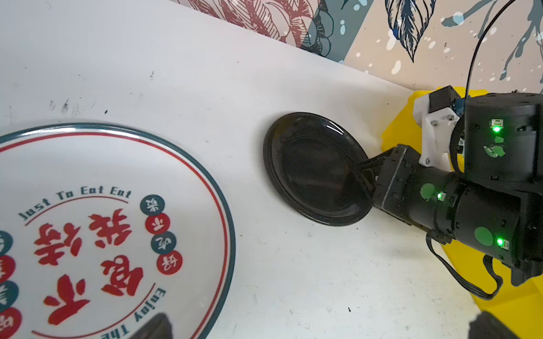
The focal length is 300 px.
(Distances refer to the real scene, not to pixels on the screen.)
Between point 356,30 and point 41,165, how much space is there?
46.3cm

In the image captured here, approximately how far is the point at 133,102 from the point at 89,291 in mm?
174

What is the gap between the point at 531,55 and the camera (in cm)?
55.0

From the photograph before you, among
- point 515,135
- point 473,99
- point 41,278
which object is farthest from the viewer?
point 41,278

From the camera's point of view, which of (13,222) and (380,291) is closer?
(13,222)

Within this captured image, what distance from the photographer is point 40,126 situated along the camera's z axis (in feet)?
0.957

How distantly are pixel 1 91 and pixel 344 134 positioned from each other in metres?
0.343

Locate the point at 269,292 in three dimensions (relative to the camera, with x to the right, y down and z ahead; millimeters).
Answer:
(1, 101, 279)

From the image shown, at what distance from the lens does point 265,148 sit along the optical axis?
358 millimetres

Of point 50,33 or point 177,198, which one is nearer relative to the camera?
point 177,198

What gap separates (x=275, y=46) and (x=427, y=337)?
1.386 feet

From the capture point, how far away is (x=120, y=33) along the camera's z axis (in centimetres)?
38.0

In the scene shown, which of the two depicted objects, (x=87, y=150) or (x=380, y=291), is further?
(x=380, y=291)

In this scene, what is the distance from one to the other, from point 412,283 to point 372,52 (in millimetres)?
389

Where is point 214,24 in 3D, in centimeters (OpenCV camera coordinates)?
(-7.9, -20.0, 45.5)

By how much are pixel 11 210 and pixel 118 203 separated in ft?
0.206

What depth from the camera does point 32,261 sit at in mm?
236

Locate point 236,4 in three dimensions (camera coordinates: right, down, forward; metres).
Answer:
(-0.050, -0.237, 0.470)

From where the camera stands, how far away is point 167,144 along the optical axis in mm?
295

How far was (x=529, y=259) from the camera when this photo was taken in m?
0.201

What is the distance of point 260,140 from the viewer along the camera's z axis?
369mm

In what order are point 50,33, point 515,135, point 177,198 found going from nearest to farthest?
point 515,135, point 177,198, point 50,33

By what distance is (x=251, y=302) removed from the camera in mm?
270
